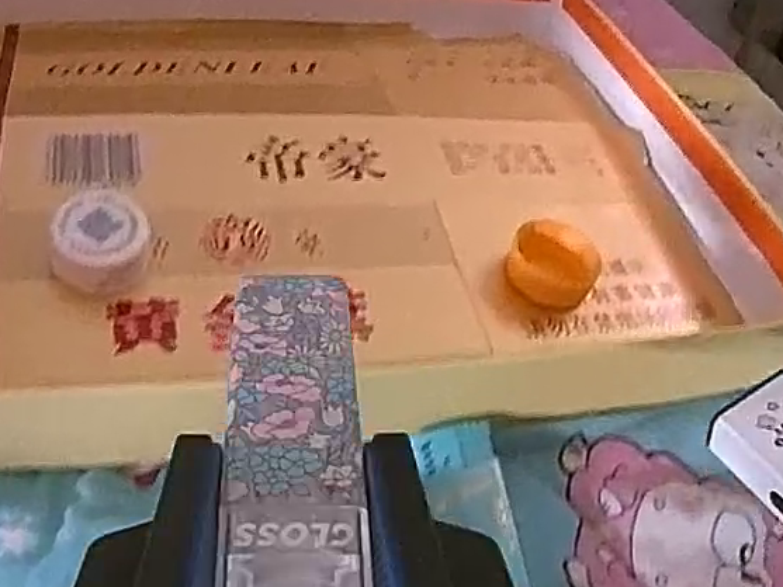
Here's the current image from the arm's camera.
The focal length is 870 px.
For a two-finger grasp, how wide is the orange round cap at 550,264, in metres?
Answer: 0.033m
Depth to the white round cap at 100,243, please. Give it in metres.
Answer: 0.242m
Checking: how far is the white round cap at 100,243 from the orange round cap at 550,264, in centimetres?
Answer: 14.3cm
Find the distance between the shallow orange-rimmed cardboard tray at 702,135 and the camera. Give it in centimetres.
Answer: 30.6cm
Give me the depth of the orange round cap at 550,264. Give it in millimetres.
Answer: 274mm
